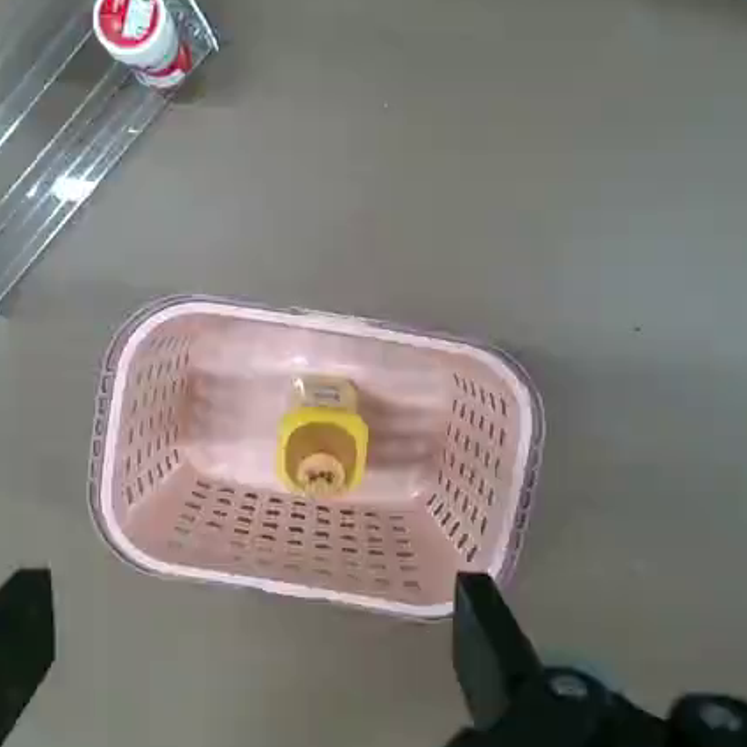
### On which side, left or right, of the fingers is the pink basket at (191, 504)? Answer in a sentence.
The pink basket is positioned to the gripper's left.

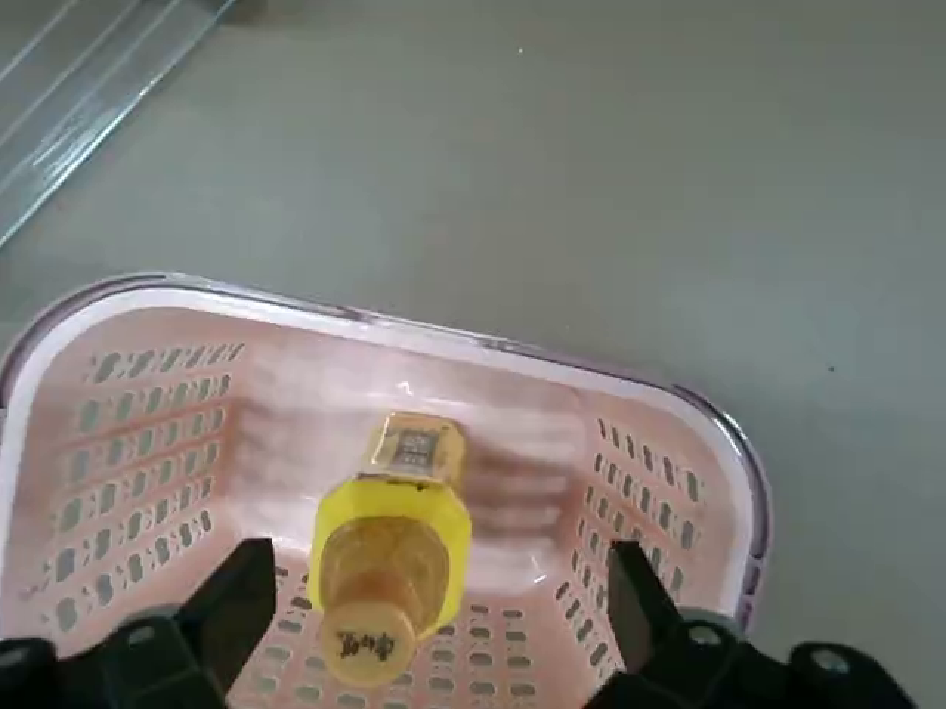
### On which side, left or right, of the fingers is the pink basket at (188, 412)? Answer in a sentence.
The pink basket is positioned to the gripper's left.

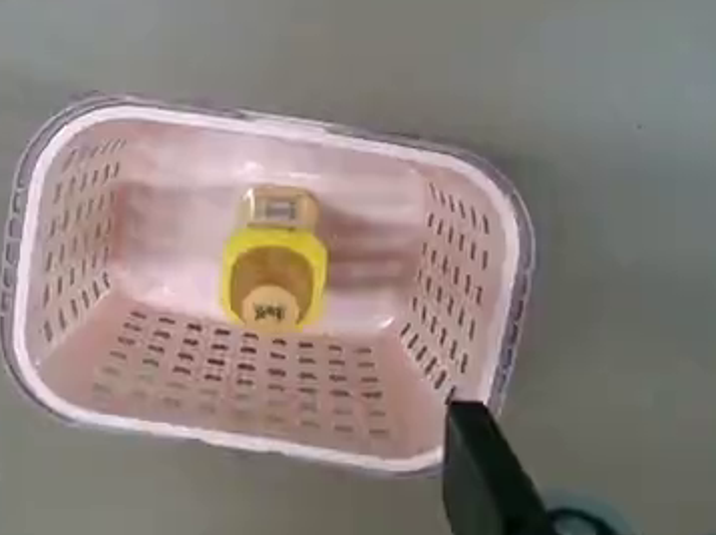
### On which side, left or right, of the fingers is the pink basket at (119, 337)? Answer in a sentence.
The pink basket is positioned to the gripper's left.

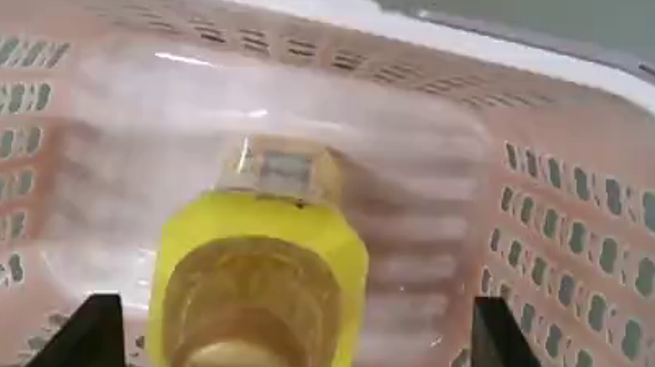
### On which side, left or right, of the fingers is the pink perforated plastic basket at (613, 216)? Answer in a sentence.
The pink perforated plastic basket is positioned to the gripper's right.

